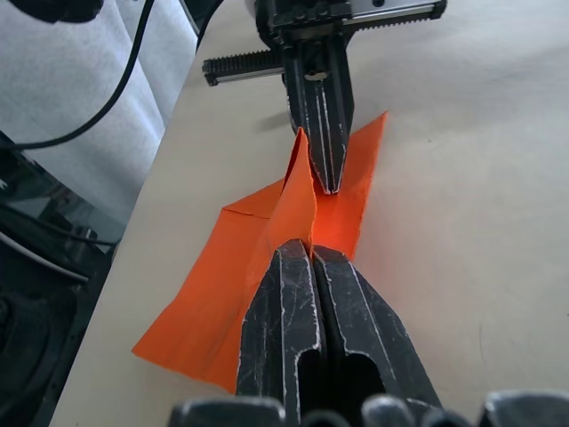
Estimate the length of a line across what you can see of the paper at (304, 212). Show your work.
Actual size ≈ 14.2 cm
Edge pixels: (168, 369), (384, 122)
Size in the image = √((384 − 168)² + (369 − 122)²) = 328 px
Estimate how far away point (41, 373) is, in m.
0.237
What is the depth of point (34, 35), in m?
0.383
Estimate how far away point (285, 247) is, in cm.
8.9
